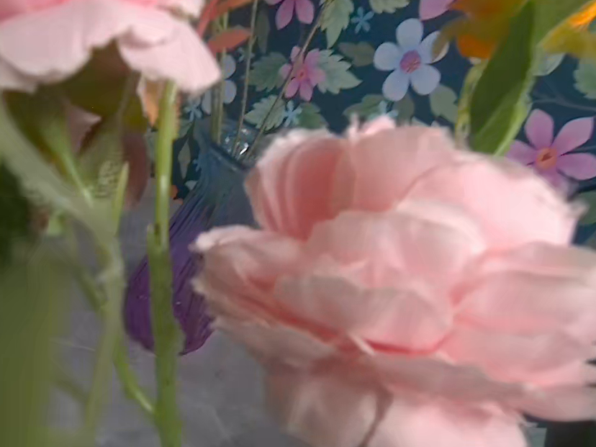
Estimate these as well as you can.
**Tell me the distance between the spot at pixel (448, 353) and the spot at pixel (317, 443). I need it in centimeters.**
approx. 2.5 centimeters

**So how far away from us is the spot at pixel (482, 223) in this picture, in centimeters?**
approx. 7.8 centimeters

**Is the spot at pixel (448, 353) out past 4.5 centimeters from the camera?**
yes

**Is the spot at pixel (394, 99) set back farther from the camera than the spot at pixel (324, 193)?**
yes

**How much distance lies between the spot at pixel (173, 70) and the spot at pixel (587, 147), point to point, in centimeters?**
approx. 59.9 centimeters

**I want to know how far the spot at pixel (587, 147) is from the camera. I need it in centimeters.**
approx. 58.1 centimeters

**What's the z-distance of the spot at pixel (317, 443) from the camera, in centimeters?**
approx. 7.8 centimeters

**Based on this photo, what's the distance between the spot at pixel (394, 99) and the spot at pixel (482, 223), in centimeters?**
approx. 61.5 centimeters

